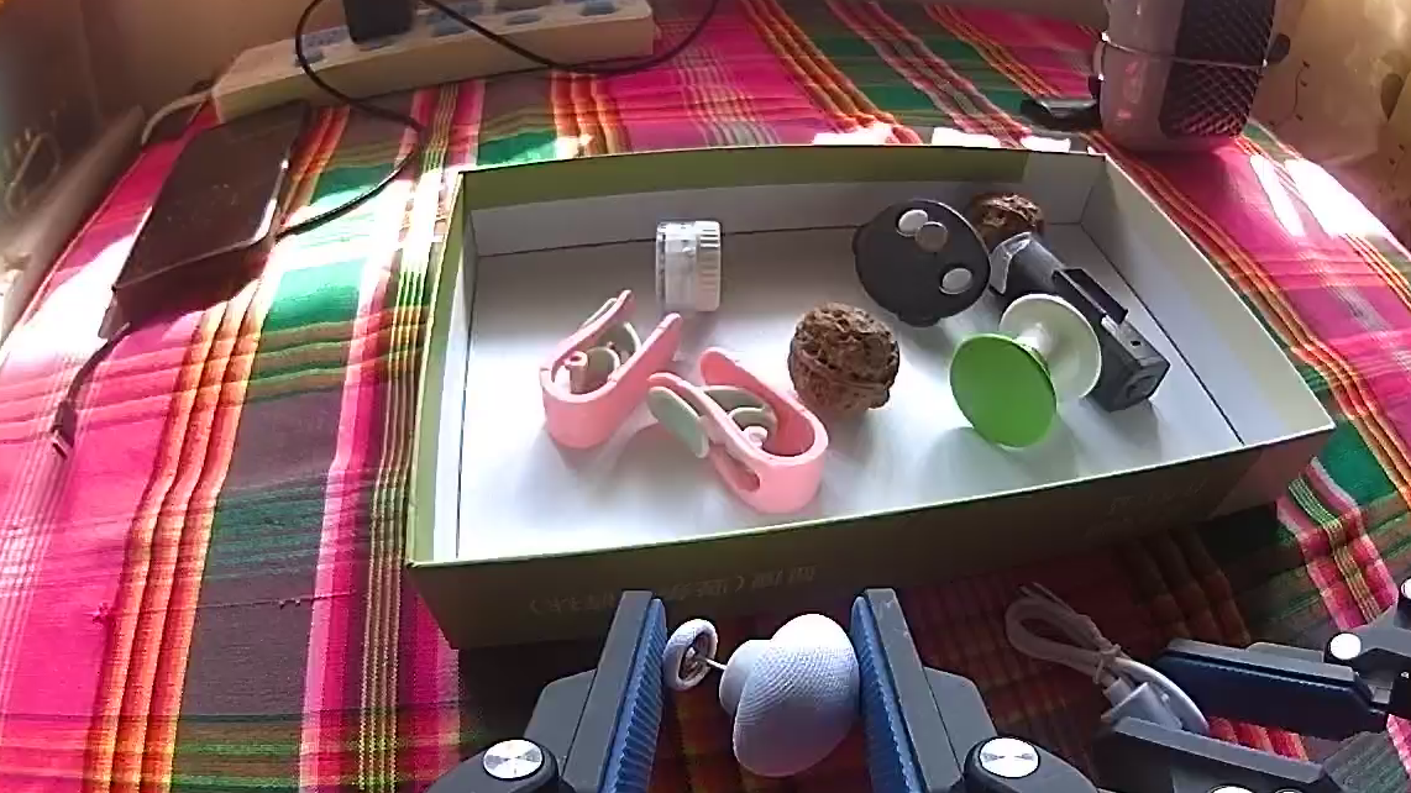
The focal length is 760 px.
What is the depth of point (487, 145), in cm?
30.4
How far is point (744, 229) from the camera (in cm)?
25.8
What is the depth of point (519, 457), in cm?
18.9
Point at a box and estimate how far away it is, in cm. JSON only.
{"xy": [964, 503], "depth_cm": 14.7}
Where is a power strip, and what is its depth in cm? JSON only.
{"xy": [586, 22], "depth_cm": 35.8}
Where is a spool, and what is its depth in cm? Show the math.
Location: (1012, 374)
Endpoints: (989, 333), (1058, 402)
Apparent size = sqrt((1058 - 989)^2 + (402 - 333)^2) = 98 px
Physical size ≈ 2.5 cm
Depth = focal length * physical size / apparent size = 760 * 2.5 / 98 = 19.4 cm
